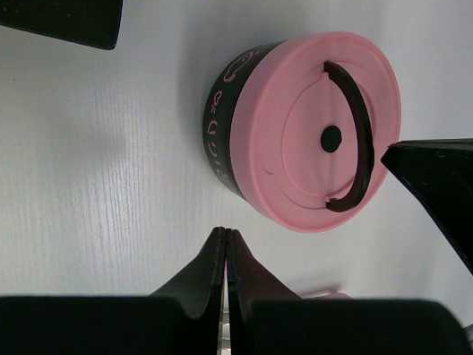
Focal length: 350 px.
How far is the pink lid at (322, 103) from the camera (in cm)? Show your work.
Actual size: about 11.5 cm
Endpoints: (283, 224), (346, 33)
Size in pixels = sqrt((346 - 283)^2 + (224 - 33)^2) = 201 px
Depth = focal length * actual size / size in pixels = 350 * 11.5 / 201 = 20.0 cm
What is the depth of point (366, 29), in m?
0.296
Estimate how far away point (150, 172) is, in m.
0.241
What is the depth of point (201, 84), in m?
0.240
